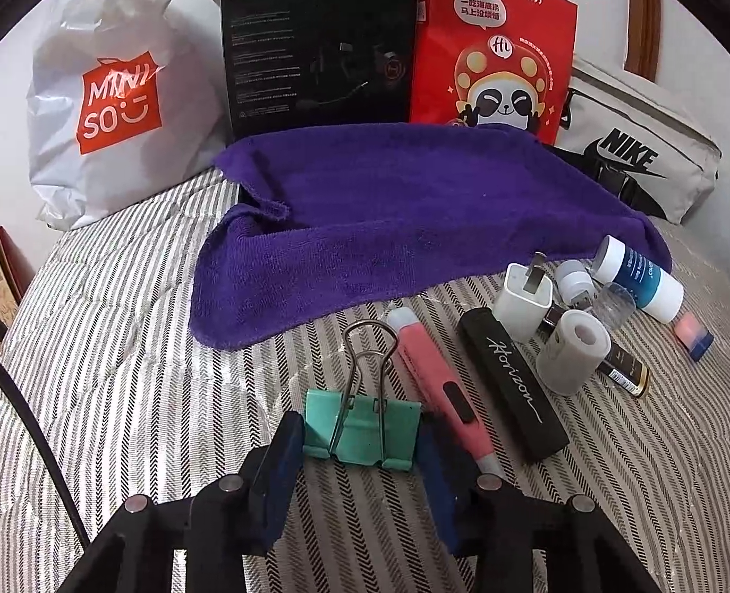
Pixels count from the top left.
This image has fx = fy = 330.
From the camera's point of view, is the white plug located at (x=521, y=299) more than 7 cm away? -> Yep.
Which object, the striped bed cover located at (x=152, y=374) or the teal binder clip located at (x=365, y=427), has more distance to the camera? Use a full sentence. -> Of the striped bed cover located at (x=152, y=374) and the teal binder clip located at (x=365, y=427), the one farther from the camera is the striped bed cover.
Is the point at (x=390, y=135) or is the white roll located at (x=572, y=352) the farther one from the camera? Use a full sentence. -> Checking the point at (x=390, y=135) against the white roll located at (x=572, y=352), the farther from the camera turns out to be the point at (x=390, y=135).
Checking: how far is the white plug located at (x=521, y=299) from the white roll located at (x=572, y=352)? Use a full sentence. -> The segment joining the white plug located at (x=521, y=299) and the white roll located at (x=572, y=352) has a length of 3.5 cm.
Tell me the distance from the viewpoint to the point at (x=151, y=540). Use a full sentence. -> In camera coordinates, the point at (x=151, y=540) has a depth of 4.6 cm.
